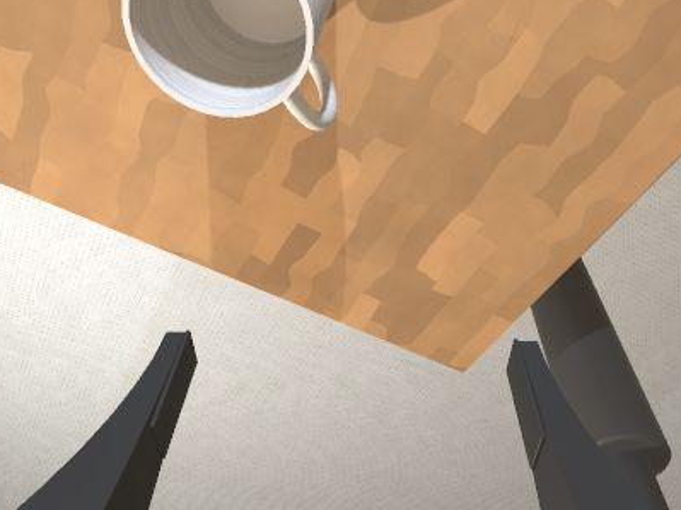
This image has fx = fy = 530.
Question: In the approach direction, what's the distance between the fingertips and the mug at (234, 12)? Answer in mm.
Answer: about 238 mm

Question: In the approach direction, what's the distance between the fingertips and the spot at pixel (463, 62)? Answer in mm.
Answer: about 238 mm

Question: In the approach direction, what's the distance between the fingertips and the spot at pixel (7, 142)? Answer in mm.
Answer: about 245 mm

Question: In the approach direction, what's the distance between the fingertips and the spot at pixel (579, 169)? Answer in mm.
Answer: about 235 mm

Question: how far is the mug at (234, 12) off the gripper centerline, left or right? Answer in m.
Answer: 0.082 m to the left

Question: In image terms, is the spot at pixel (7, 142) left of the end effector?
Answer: yes

